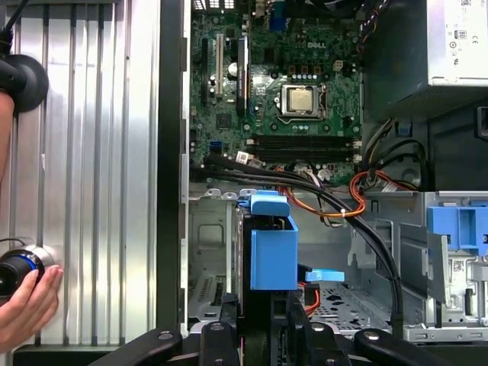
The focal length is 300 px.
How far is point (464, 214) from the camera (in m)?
0.280
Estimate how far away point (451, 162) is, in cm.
39.4
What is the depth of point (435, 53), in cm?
29.3
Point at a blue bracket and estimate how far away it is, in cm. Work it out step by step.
Pixel: (465, 224)
Edges: (457, 207), (457, 250)
Size in pixels = 250 − 207 = 43 px
Real size ≈ 4.0 cm
Distance = focal length × real size / size in pixels = 300 × 4.0 / 43 = 27.9 cm
